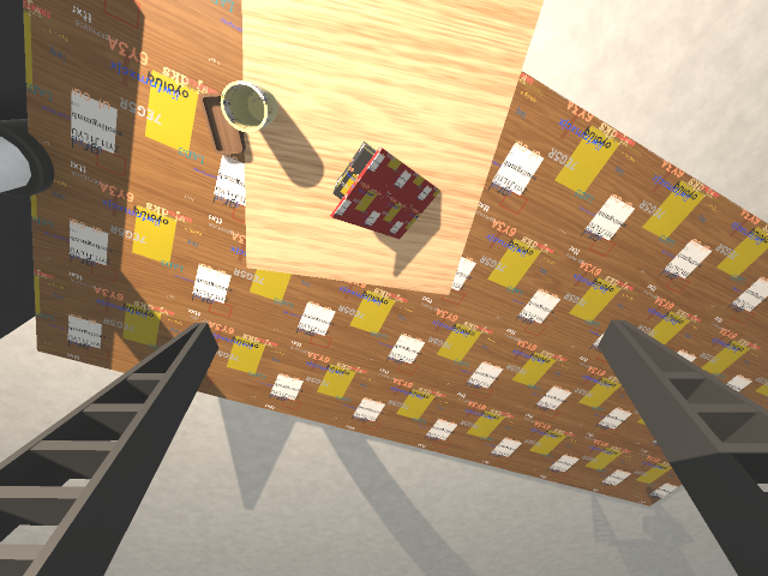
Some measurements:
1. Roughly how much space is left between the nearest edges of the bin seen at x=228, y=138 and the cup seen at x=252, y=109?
0.011 m.
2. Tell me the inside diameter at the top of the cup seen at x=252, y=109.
0.043 m.
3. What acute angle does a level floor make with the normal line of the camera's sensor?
60 degrees.
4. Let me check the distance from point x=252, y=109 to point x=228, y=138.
0.049 m.
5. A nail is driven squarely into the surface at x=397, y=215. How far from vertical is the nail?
44 degrees.
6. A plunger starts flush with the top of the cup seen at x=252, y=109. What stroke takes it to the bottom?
0.069 m.
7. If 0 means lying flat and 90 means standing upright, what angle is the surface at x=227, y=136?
0 degrees.
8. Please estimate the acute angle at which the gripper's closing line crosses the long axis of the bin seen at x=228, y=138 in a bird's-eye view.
88 degrees.
